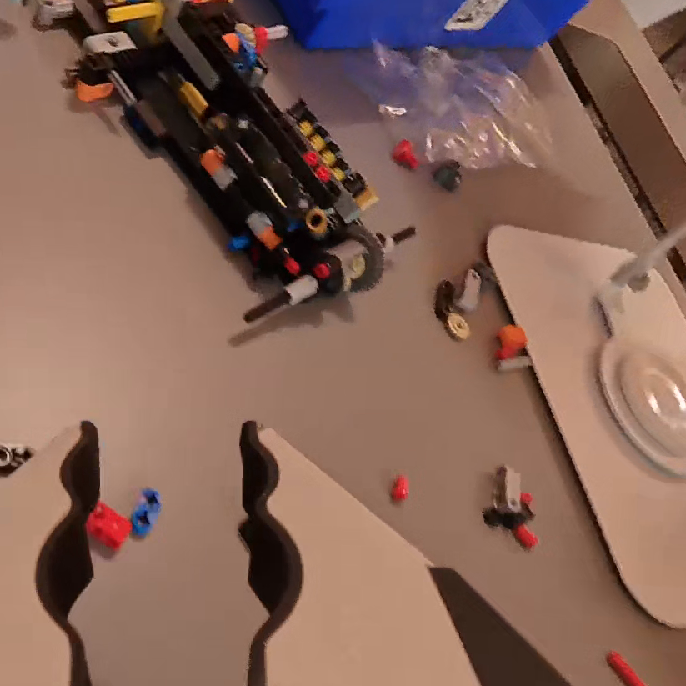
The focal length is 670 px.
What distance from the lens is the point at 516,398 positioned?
1.187 ft

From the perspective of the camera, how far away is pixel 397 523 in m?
0.270

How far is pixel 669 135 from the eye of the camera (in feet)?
2.240

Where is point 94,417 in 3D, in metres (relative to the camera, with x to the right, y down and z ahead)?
(-0.083, 0.024, 0.213)

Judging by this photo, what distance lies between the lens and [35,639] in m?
0.069

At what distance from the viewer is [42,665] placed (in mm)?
65

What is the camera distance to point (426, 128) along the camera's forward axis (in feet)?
1.436

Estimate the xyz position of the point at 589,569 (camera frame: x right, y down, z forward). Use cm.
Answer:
(10.7, 10.5, 32.4)

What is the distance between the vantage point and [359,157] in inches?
15.52

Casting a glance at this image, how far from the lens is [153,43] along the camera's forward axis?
301 millimetres

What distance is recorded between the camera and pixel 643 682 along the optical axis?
30.4 cm
